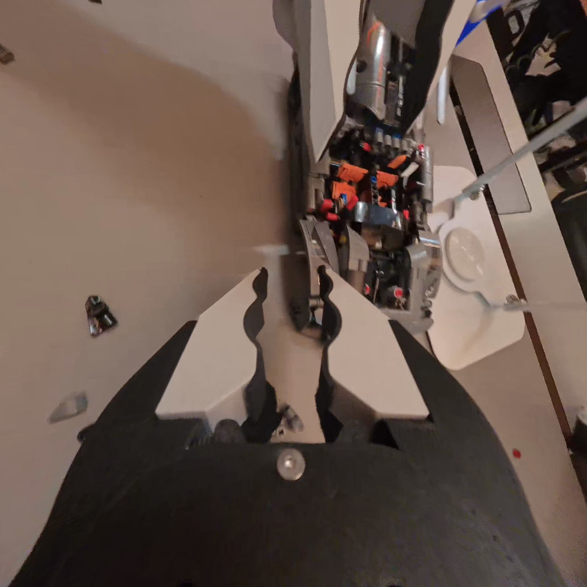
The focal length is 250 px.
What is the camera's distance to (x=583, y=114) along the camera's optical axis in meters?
0.174

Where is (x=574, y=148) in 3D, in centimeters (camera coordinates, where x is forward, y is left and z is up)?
(128.2, -146.5, 75.4)

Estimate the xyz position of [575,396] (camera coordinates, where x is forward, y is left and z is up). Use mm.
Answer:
(327, -375, -137)

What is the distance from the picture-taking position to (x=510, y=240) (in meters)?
0.337

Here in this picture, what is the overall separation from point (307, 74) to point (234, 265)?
12.0 centimetres

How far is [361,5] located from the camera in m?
0.094

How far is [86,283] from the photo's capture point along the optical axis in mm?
150

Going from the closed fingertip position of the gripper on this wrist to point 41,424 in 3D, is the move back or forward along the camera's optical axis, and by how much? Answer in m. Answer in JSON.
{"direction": "back", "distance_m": 0.021}

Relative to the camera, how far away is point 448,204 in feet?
0.966

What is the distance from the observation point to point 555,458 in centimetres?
28.8

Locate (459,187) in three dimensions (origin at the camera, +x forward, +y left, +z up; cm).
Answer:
(30.9, -20.8, 13.3)

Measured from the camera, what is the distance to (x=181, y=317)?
0.167 meters

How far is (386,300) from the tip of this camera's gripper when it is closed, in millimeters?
92

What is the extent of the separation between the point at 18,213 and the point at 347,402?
0.675 ft

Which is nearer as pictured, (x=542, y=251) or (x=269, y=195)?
(x=269, y=195)

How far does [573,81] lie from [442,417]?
2140 millimetres

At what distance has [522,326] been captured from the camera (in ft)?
1.000

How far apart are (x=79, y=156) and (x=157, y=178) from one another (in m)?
0.045

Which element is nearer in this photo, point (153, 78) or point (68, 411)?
point (68, 411)

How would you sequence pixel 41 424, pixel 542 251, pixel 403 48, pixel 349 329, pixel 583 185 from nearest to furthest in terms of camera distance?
pixel 349 329 → pixel 41 424 → pixel 403 48 → pixel 542 251 → pixel 583 185

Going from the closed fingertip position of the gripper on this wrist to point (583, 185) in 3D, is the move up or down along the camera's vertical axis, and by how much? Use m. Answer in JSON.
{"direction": "up", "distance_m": 0.383}

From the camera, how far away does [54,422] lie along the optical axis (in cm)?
13.3

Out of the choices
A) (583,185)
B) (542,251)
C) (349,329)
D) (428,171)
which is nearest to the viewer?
(349,329)

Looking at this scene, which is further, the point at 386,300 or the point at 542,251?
the point at 542,251

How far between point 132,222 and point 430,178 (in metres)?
0.238

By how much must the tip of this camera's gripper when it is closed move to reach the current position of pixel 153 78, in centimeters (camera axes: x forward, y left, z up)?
(3.7, 10.8, 15.0)

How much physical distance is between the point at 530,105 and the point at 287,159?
6.633ft
